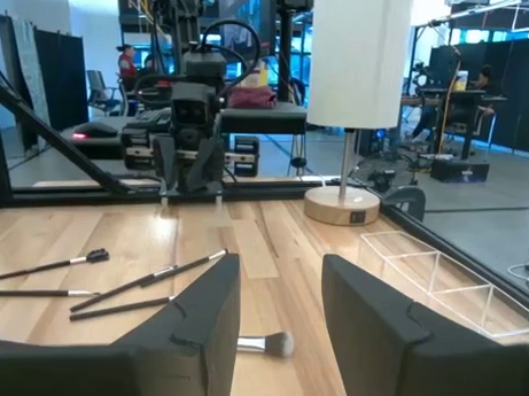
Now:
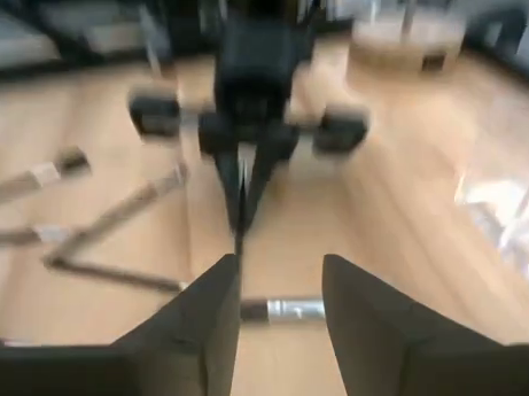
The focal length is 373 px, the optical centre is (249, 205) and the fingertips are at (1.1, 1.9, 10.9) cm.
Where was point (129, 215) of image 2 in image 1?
[134, 288]
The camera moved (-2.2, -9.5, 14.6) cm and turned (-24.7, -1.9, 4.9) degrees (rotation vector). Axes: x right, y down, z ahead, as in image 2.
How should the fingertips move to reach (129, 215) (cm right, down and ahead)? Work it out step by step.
Match in image 1: (134, 288)
Lens distortion: small
With the camera's turn undone = (134, 288) rotated by (24.7, 1.9, -4.9) degrees = (149, 134)
Shift in y = 134 - 215 = -81 px
Pixels from centre = 134 - 205 = -71 px
Depth = (focal length * move down - pixels from centre * move ahead) / shift = (373 * (-9.5) - (-71) * 14.6) / (-81) = (-3543.5 - (-1036.6)) / (-81) = -2506.9 / (-81) = 30.9 cm
Right of the camera = (x - centre x) * depth / focal length = (129 - 249) * 30.9 / 373 = -9.9 cm
Down from the camera = (y - centre y) * depth / focal length = (215 - 205) * 30.9 / 373 = 0.8 cm
Offset = (right, down, depth) - fingertips = (-9.9, 0.8, 30.9) - (1.1, 1.9, 10.9) = (-11.0, -1.1, 20.0) cm
Between the fingers? no
